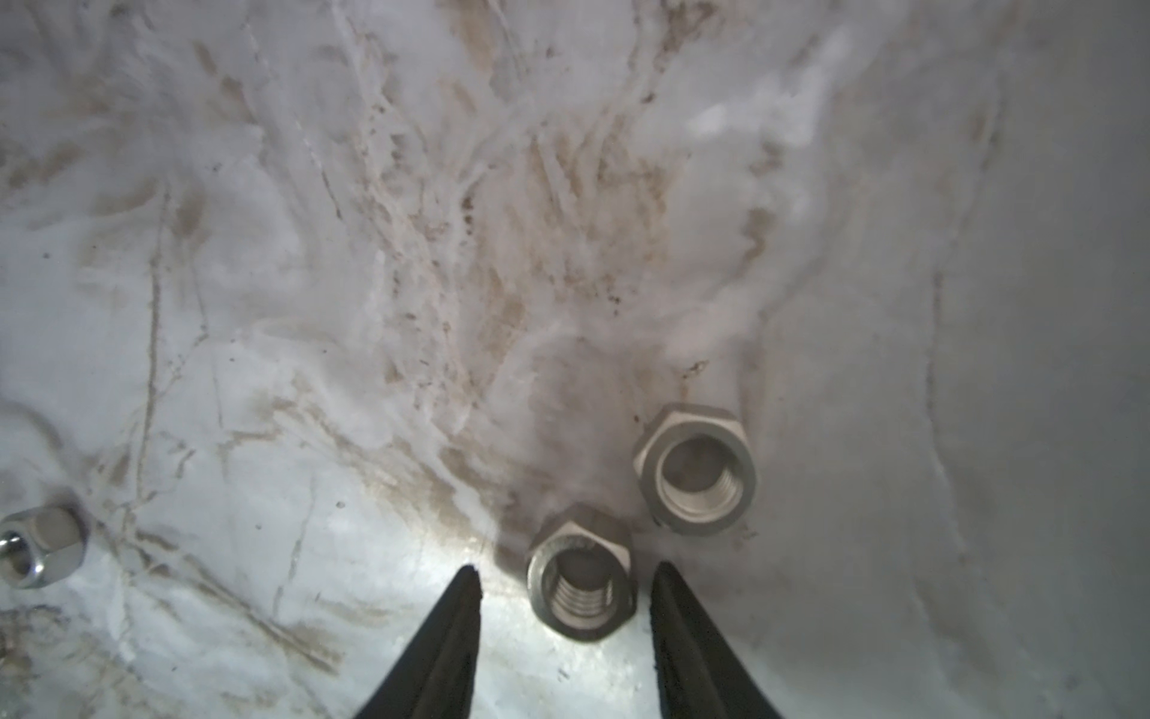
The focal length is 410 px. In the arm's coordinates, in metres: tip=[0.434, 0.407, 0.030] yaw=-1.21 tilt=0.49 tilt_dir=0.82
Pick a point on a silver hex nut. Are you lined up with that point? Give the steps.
Silver hex nut: at (581, 576)
Going straight down, the gripper lands at: (565, 581)
Error right in the image ≈ 0.003 m
Error up in the image ≈ 0.000 m
Image right, in the arm's axes = (cos(yaw), sin(yaw)) = (cos(-1.21), sin(-1.21)) = (0.353, -0.936)
Image up, in the arm's axes = (-sin(yaw), cos(yaw)) = (0.936, 0.353)
Move = error right × image right + error up × image up = 0.003 × (0.353, -0.936) + 0.000 × (0.936, 0.353) = (0.001, -0.003) m
Goal = tip + move = (0.434, 0.407) + (0.001, -0.003) = (0.435, 0.404) m
Length of the move = √(0.001² + (-0.003)²) = 0.003 m
Lined up (within 0.02 m)? 0.003 < 0.02, so yes
